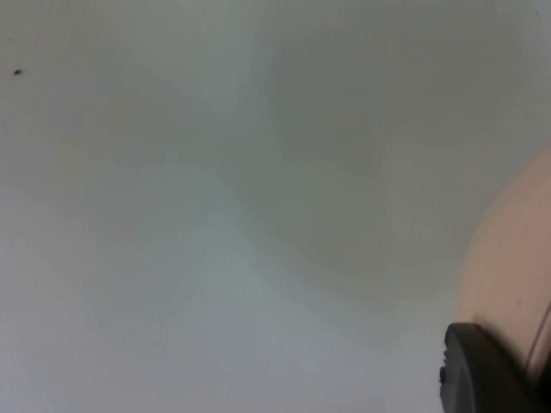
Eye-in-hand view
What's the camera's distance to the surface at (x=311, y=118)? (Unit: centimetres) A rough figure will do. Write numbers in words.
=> twenty centimetres
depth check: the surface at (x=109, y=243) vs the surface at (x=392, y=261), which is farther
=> the surface at (x=392, y=261)
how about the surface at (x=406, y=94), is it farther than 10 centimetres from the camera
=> yes
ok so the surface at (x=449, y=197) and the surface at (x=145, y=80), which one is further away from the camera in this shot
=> the surface at (x=449, y=197)
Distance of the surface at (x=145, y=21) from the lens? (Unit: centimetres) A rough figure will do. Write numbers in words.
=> eighteen centimetres
